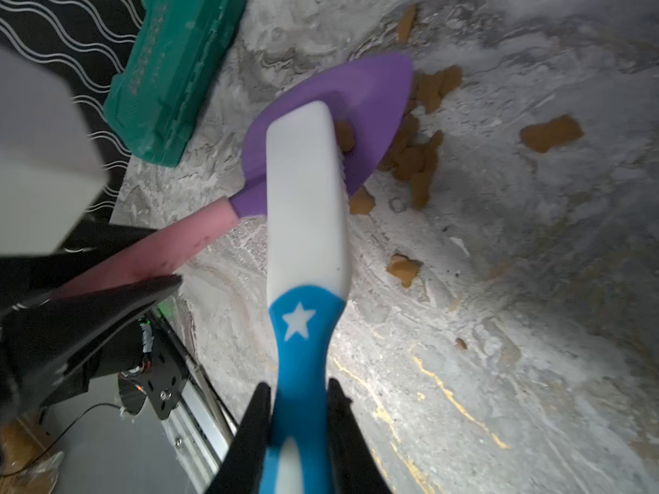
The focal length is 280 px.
Depth to pixel <230, 276>, please.

about 30.2 cm

Who is nearer to the camera, the white brush located at <305, 192> or pixel <177, 227>?

the white brush located at <305, 192>

What's the depth to pixel <70, 57>?

about 37.9 cm

Which sits further from the lens, pixel <567, 227> or pixel <323, 312>?

pixel <567, 227>

Find the real distance, not the image one, between the white brush located at <305, 192> and pixel <230, 276>.

about 21.9 cm

Looking at this photo, what's the depth of pixel <248, 114>?

about 31.3 cm

Depth reading at pixel <60, 85>?

about 5.6 cm

What's the 3D distance pixel <248, 114> to pixel <70, 57>?

about 33.8 cm

